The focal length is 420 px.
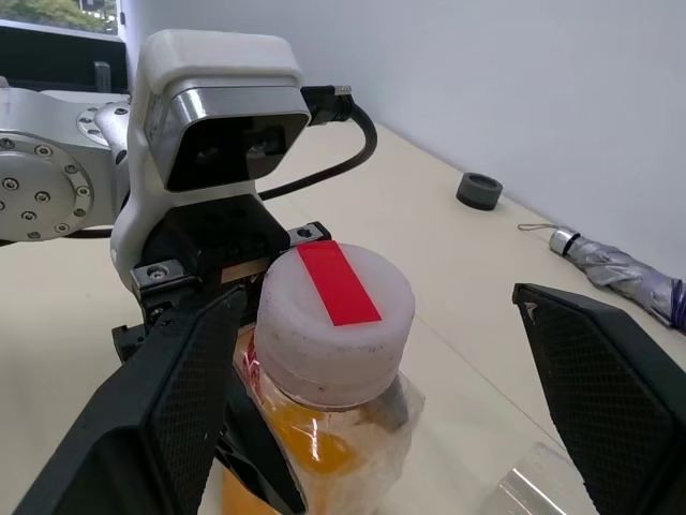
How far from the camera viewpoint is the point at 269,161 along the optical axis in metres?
0.15

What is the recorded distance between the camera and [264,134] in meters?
0.13

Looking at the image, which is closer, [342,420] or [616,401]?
[616,401]

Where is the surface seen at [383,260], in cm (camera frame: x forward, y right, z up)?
(12.1, 1.3, 0.0)

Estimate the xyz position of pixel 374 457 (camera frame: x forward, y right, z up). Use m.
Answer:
(0.121, 0.011, -0.057)

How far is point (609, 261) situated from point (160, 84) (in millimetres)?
548

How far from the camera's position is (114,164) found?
0.614 ft

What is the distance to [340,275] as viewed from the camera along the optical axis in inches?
4.47

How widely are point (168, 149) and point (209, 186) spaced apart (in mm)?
29

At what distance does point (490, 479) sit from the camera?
263mm

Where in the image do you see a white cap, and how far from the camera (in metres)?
[334, 320], 0.102 metres

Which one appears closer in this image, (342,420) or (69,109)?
(342,420)

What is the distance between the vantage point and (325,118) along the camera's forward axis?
15.4 centimetres

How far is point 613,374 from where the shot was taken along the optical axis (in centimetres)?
6.8

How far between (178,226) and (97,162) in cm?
7.3

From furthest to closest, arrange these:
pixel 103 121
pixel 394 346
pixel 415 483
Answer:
1. pixel 415 483
2. pixel 103 121
3. pixel 394 346

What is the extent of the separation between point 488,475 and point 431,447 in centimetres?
3.8

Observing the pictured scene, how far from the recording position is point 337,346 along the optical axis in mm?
98
